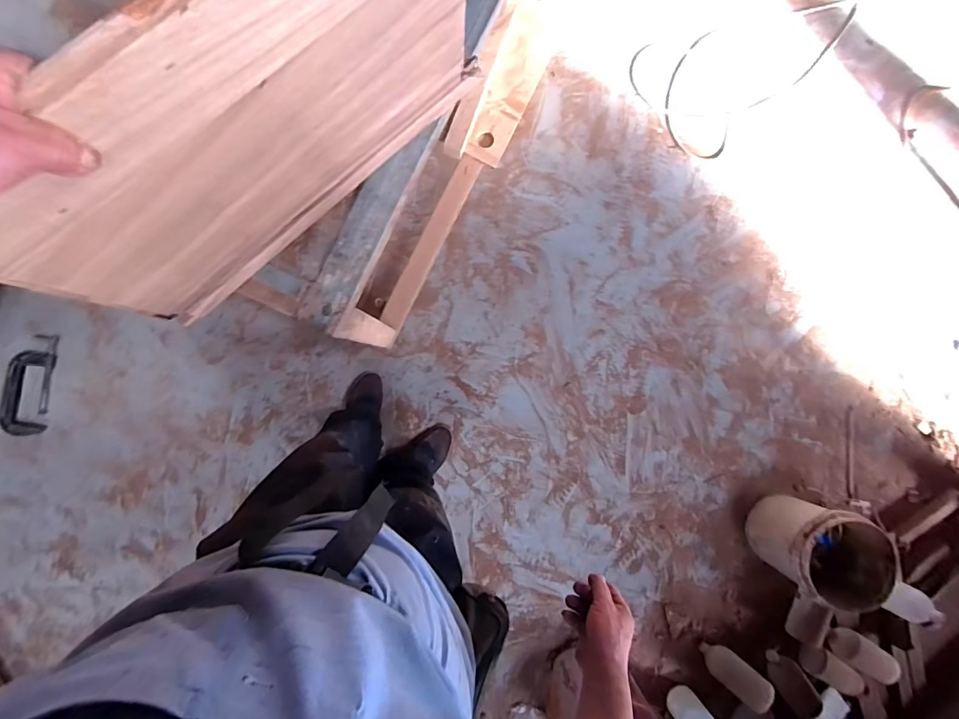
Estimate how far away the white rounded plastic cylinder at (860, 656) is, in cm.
132.2
